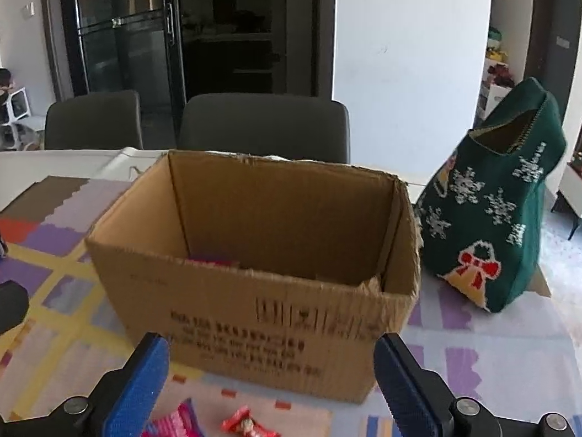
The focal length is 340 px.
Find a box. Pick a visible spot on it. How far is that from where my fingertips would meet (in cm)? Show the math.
Where the fingertips would meet: pixel (274, 337), depth ~ 12.9 cm
Box: pixel (261, 228), depth ~ 35.5 cm
Forward = object depth - fingertip depth = 35.5 - 12.9 = 22.6 cm
Right of the fingertips ~ -1.1 cm
Down from the fingertips ~ -5.2 cm
Straight-line distance = sqrt(forward**2 + right**2 + down**2) = sqrt(22.6**2 + (-1.1)**2 + (-5.2)**2) = 23.2 cm
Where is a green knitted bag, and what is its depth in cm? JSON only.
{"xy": [479, 210], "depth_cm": 30.2}
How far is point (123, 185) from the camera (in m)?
0.599
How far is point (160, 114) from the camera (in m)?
1.648
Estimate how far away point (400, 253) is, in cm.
24.8
